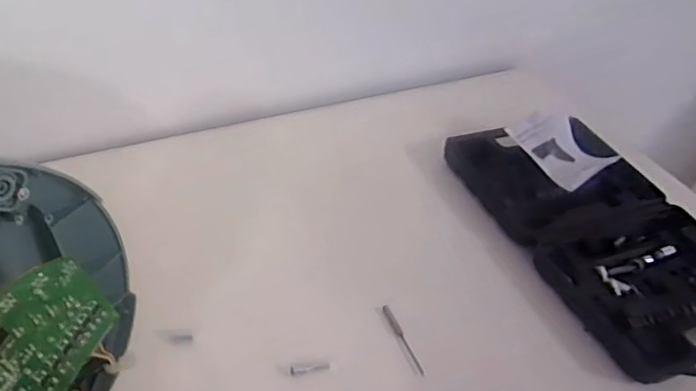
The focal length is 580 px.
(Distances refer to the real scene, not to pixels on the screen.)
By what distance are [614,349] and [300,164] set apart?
0.350 metres

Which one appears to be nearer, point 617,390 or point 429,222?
point 617,390

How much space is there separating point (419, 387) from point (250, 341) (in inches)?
6.05

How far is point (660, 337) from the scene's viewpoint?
1.887 ft

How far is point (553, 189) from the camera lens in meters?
0.698

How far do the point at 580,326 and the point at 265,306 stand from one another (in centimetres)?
30.0

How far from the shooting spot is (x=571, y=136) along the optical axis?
2.482ft

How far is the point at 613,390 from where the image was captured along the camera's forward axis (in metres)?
0.551

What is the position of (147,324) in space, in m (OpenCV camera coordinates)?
(-0.179, 0.116, 0.497)

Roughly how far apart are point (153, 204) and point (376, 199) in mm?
241

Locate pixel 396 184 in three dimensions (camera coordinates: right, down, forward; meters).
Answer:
(0.052, -0.012, 0.670)

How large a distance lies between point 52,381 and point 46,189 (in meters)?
0.112

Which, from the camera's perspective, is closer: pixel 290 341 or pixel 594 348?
pixel 290 341

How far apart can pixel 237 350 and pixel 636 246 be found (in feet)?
1.439

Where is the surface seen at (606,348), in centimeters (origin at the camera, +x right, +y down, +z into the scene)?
(23.6, 14.3, 57.4)

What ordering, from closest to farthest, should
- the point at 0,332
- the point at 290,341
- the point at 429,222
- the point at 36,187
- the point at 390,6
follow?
1. the point at 0,332
2. the point at 36,187
3. the point at 290,341
4. the point at 429,222
5. the point at 390,6

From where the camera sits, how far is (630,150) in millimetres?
755

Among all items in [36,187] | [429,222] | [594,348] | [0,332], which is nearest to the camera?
[0,332]

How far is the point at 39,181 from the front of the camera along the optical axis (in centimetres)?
32.3

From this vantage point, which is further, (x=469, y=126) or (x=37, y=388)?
(x=469, y=126)

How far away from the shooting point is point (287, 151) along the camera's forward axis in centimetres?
65.1

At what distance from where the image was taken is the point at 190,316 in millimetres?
513

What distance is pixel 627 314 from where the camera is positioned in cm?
59.8
